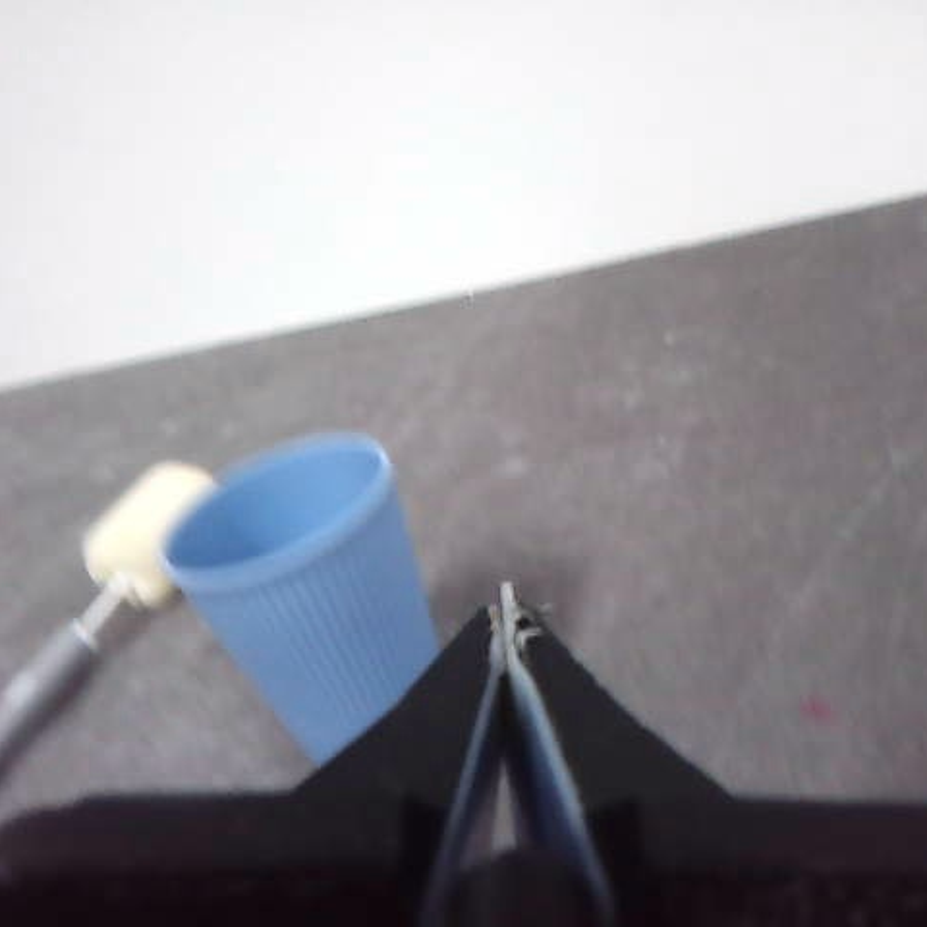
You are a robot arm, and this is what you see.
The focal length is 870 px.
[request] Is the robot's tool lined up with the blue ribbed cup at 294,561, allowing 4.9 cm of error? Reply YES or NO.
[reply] NO
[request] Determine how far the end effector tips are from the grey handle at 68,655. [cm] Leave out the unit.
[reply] 37.3
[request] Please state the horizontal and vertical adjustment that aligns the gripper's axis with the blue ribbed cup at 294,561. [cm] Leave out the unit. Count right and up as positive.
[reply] [-6.4, -5.2]
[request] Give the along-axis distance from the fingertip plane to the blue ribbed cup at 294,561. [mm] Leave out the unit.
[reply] 121
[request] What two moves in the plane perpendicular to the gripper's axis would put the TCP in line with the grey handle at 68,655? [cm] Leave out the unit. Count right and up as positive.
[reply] [-21.4, -17.3]
